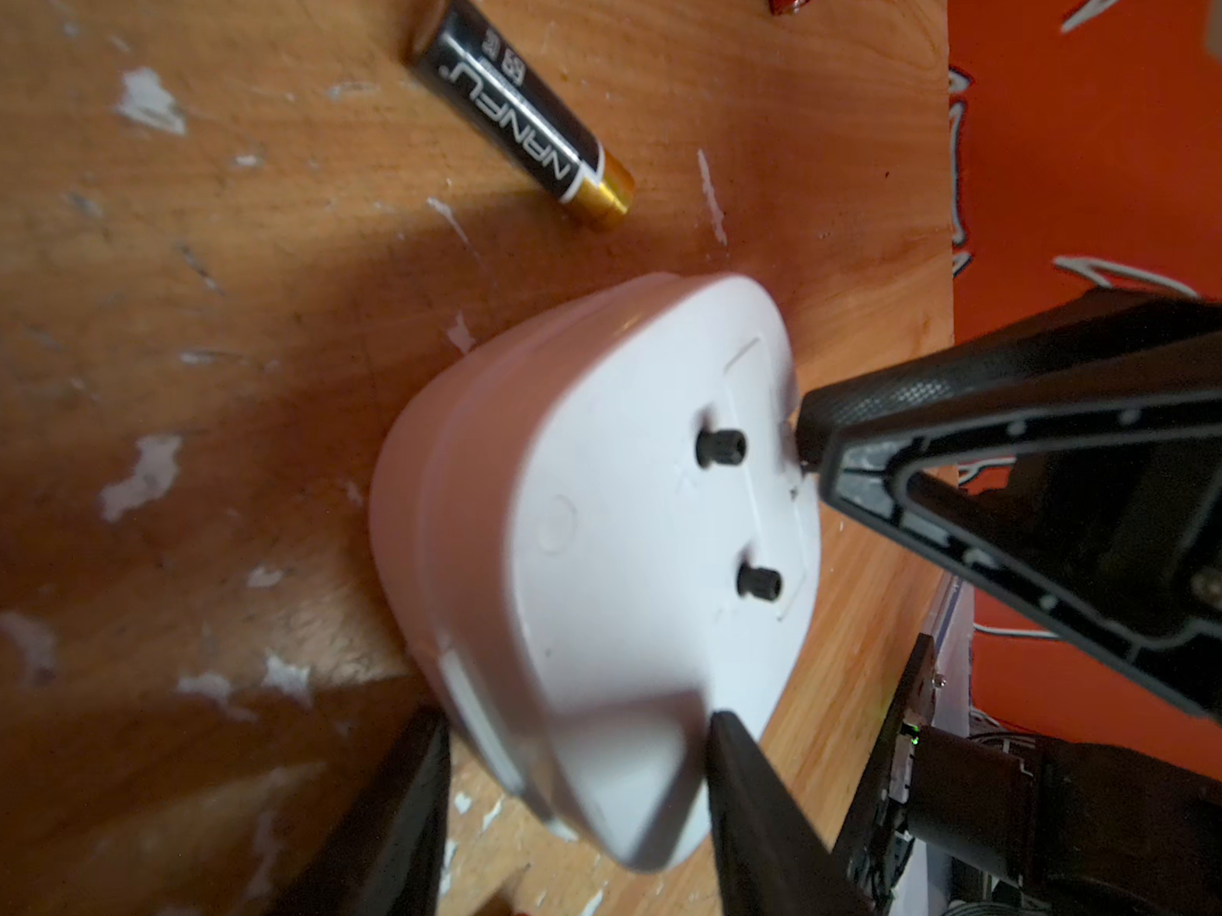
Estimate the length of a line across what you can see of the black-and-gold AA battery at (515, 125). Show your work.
Physical size ≈ 1.3 cm
Edge pixels: (496, 145), (551, 90)
Size in pixels = √((551 - 496)² + (145 - 90)²) = 78 px
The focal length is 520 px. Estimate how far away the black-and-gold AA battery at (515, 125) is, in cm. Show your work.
Distance = focal length × physical size / size in pixels = 520 × 1.3 / 78 = 8.7 cm
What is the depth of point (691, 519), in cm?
9.1
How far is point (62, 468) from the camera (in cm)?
6.2
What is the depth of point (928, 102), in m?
0.35
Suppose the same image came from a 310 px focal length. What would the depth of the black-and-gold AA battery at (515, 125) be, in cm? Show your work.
Distance = focal length × physical size / size in pixels = 310 × 1.3 / 78 = 5.2 cm
